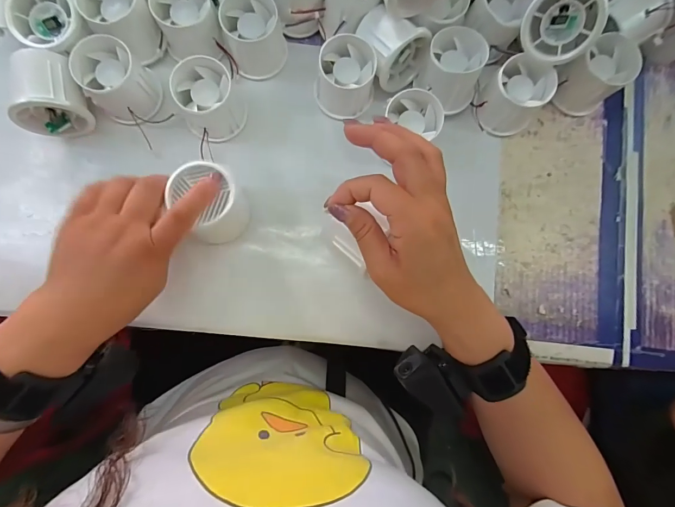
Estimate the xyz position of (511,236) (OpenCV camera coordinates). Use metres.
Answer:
(0.171, -0.017, 0.340)

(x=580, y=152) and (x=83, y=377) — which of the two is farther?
(x=580, y=152)

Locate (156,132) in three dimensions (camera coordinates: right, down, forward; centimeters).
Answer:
(-17.1, -11.4, 32.3)

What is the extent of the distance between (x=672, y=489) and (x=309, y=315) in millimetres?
536

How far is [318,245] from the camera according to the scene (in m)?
0.329

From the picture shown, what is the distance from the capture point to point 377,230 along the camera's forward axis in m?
0.238

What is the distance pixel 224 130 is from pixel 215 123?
10mm

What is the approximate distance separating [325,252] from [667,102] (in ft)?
1.286

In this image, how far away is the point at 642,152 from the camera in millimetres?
357

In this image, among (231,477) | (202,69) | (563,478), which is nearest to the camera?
(231,477)

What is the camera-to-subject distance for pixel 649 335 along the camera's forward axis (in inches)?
13.40

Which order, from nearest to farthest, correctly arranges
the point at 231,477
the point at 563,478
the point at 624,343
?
1. the point at 231,477
2. the point at 563,478
3. the point at 624,343

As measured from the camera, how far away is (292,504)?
0.185 m

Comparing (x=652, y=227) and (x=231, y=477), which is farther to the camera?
(x=652, y=227)

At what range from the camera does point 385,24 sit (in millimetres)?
298

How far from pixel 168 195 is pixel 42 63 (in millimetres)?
154

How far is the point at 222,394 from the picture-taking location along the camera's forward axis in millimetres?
340

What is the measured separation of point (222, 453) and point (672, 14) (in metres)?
0.516

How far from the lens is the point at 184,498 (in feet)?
0.581

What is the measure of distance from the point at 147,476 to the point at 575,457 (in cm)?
29.5

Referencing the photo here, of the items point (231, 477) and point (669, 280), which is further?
point (669, 280)

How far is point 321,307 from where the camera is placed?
12.80 inches

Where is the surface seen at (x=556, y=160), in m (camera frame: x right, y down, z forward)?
(0.222, -0.094, 0.351)
